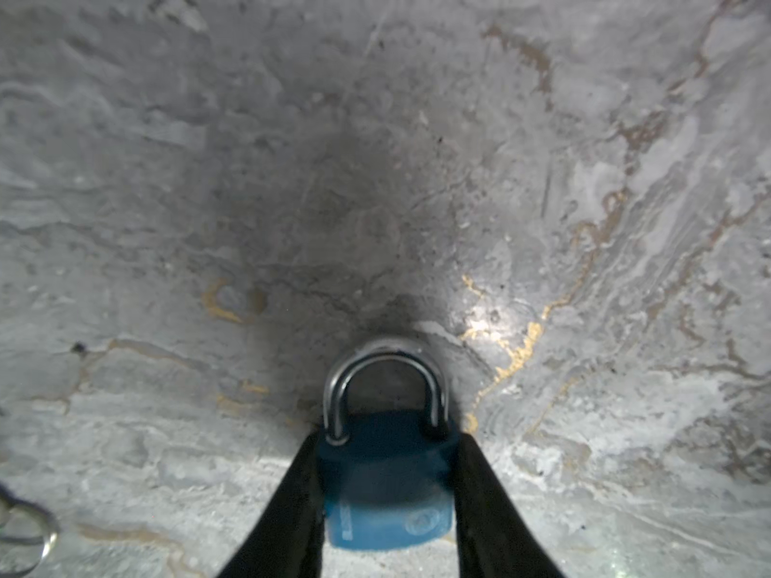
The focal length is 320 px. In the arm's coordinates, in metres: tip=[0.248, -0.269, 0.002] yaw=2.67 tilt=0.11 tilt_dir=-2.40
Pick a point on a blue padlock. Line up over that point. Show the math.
Blue padlock: at (384, 480)
Where the gripper would land: (390, 457)
Gap right in the picture ≈ -0.002 m
Gap up in the picture ≈ 0.007 m (measured parallel to the ground, though from here the point appears below the landing spot)
Picture right, in the arm's axes = (cos(yaw), sin(yaw)) = (cos(2.67), sin(2.67)) = (-0.891, 0.454)
Picture up, in the arm's axes = (-sin(yaw), cos(yaw)) = (-0.454, -0.891)
Move = gap right × picture right + gap up × picture up = -0.002 × (-0.891, 0.454) + 0.007 × (-0.454, -0.891) = (-0.001, -0.007) m
Goal = tip + move = (0.248, -0.269) + (-0.001, -0.007) = (0.247, -0.276) m
Length of the move = √((-0.001)² + (-0.007)²) = 0.007 m
Already lined up (within 0.02 m)? 0.007 < 0.02, so yes
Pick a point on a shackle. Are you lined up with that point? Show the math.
Shackle: at (384, 381)
Where the gripper would land: (390, 457)
Gap right in the picture ≈ -0.002 m
Gap up in the picture ≈ 0.023 m
Picture right, in the arm's axes = (cos(yaw), sin(yaw)) = (cos(2.67), sin(2.67)) = (-0.891, 0.454)
Picture up, in the arm's axes = (-sin(yaw), cos(yaw)) = (-0.454, -0.891)
Move = gap right × picture right + gap up × picture up = -0.002 × (-0.891, 0.454) + 0.023 × (-0.454, -0.891) = (-0.009, -0.021) m
Goal = tip + move = (0.248, -0.269) + (-0.009, -0.021) = (0.239, -0.290) m
Length of the move = √((-0.009)² + (-0.021)²) = 0.023 m
Lined up (within 0.02 m)? 0.023 ≥ 0.02, so no
